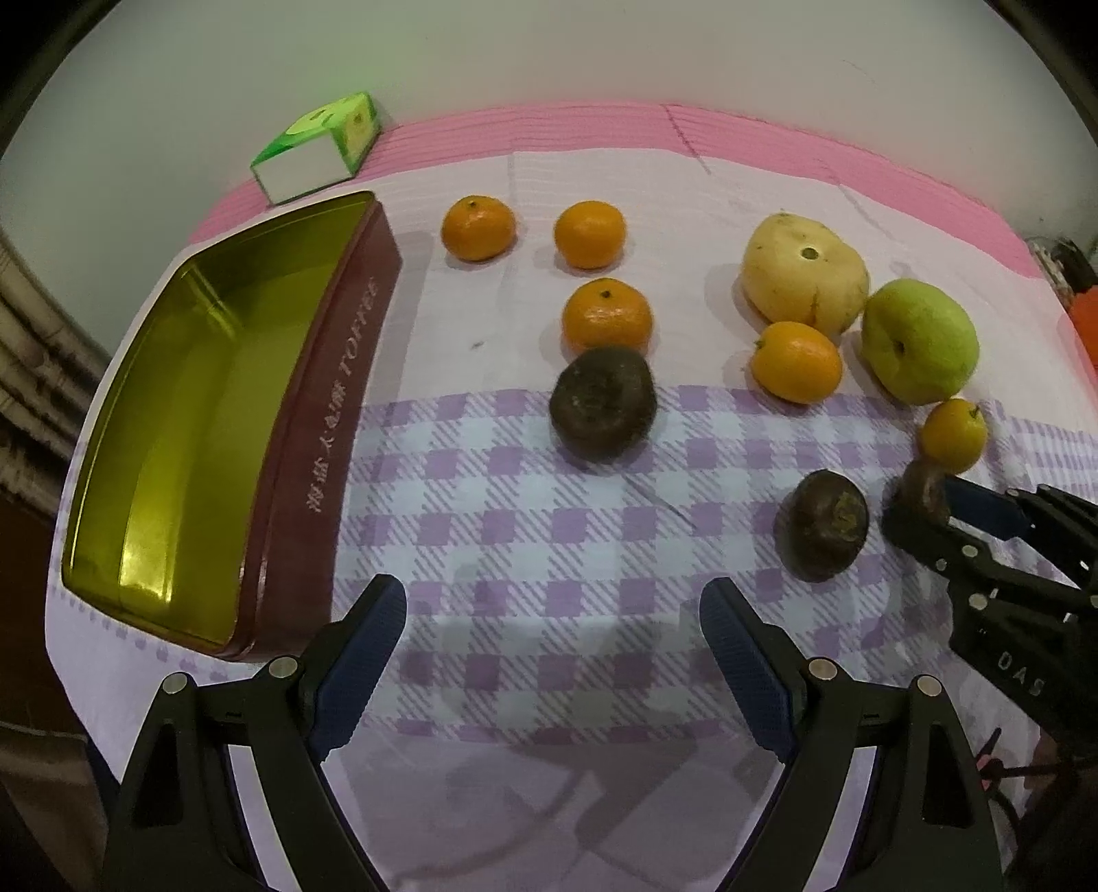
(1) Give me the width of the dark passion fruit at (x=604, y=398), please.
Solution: My estimate is 1.5 inches.
